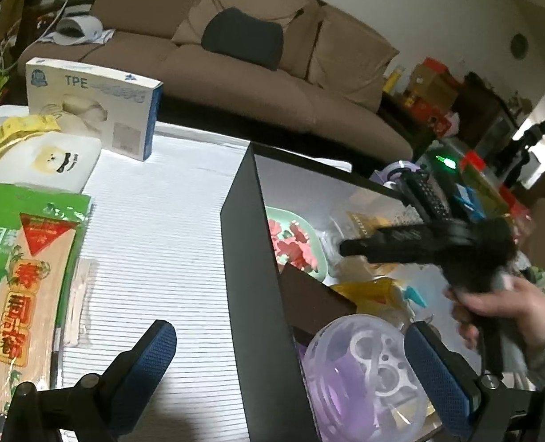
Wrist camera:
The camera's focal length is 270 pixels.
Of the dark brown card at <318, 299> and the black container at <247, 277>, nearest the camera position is the black container.
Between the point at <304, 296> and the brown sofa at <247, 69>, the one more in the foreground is the point at <304, 296>.
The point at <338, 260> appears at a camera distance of 40 cm.
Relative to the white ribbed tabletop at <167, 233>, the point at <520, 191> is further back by 177 cm.
